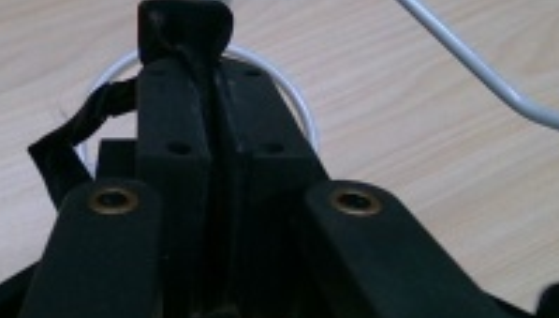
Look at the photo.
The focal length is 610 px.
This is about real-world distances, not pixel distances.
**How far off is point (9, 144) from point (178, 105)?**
26.4 centimetres

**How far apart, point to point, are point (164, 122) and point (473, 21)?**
37.7 centimetres

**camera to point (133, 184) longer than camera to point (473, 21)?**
No

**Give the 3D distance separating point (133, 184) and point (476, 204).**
32.1 centimetres

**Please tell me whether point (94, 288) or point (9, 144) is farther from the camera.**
Point (9, 144)

